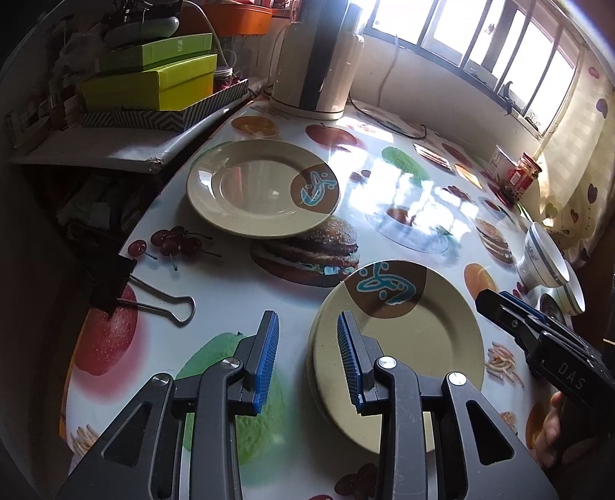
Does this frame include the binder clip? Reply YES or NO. YES
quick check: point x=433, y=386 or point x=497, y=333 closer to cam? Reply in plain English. Point x=433, y=386 is closer.
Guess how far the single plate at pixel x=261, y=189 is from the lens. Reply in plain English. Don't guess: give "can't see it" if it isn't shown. 219 mm, roughly.
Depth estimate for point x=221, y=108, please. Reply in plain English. Roughly 351 mm from the viewpoint.
